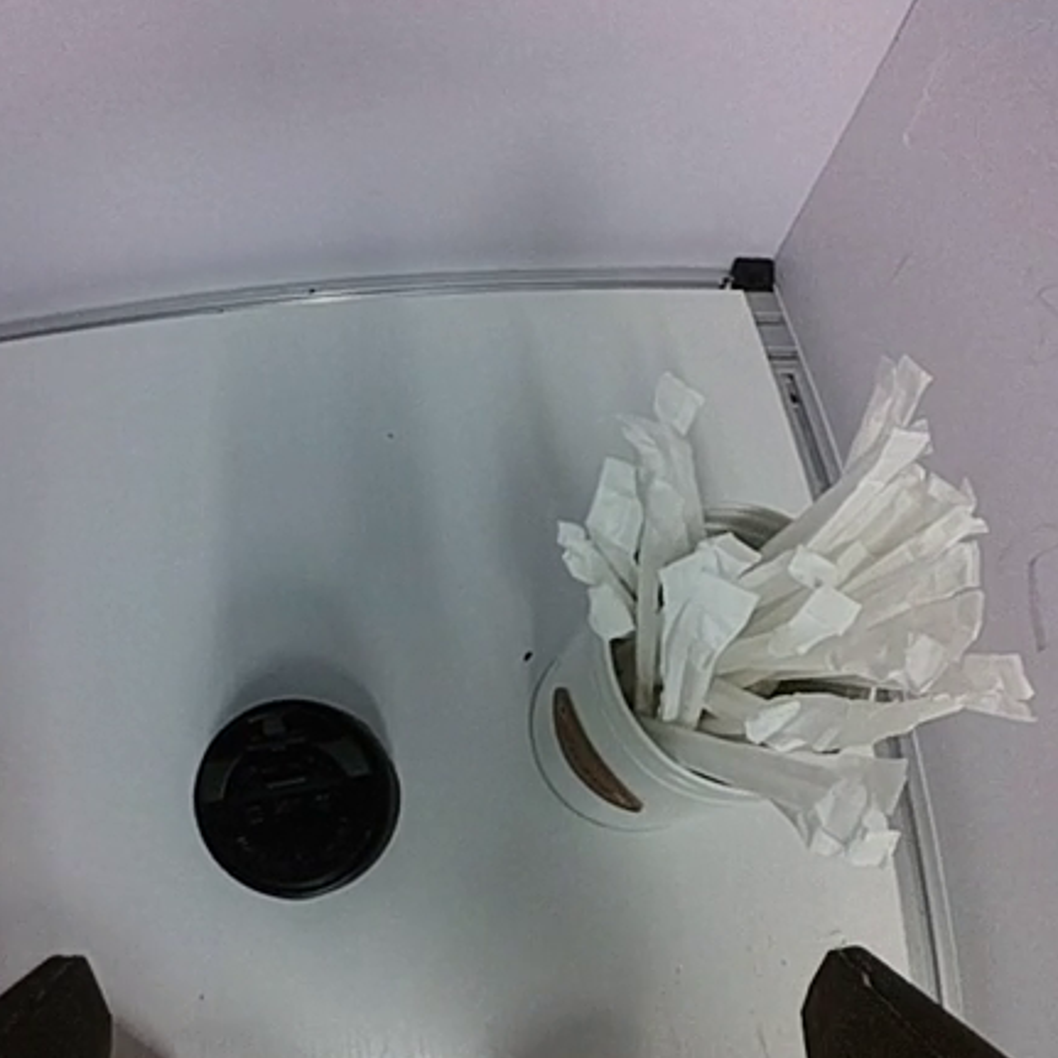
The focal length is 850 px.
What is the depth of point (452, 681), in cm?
41.9
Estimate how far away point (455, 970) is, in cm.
36.9
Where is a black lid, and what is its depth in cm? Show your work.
Position in the image: (295, 779)
Opposite edges: (195, 799), (398, 799)
Apparent span = 398 - 195 = 203 px
True span ≈ 9.0 cm
Depth = focal length · true span / apparent span = 850 · 9.0 / 203 = 37.7 cm
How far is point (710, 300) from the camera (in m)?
0.52
